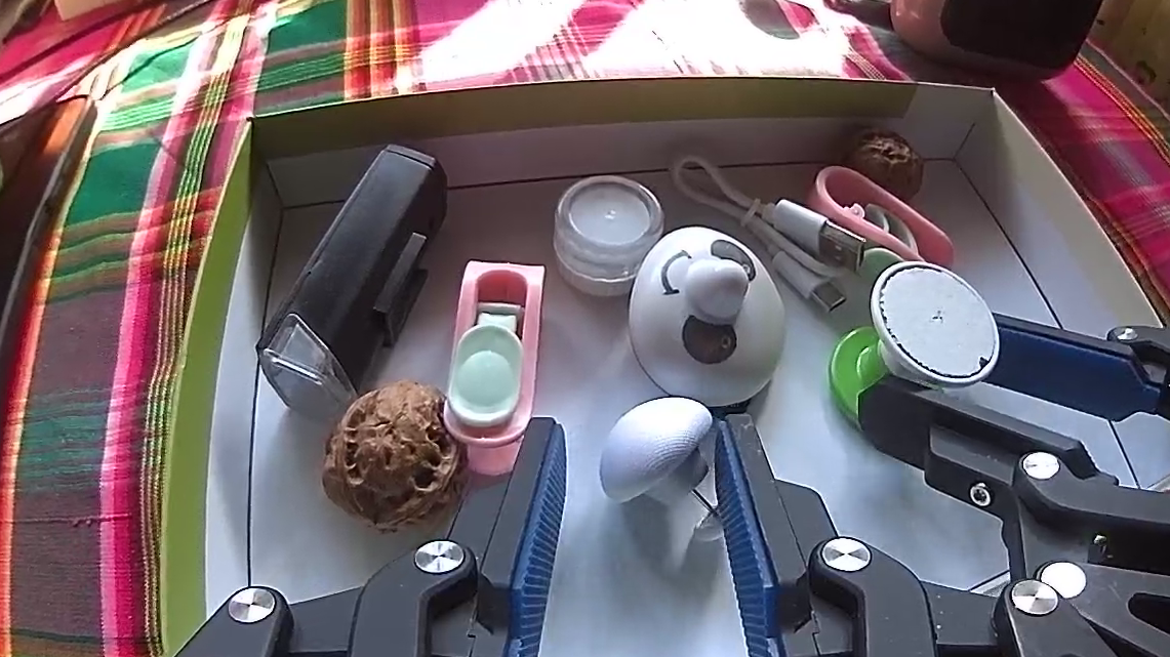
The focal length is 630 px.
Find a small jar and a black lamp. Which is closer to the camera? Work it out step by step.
Small jar: pixel (609, 224), depth ≈ 15.4 cm
Black lamp: pixel (363, 276), depth ≈ 12.5 cm
Comparison: 12.5 < 15.4
Answer: black lamp
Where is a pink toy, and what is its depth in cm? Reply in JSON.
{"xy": [491, 368], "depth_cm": 12.1}
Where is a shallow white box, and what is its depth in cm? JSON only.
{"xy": [978, 132], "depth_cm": 20.4}
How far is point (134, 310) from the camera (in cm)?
14.1
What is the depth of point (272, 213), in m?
0.156
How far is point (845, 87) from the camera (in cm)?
18.2
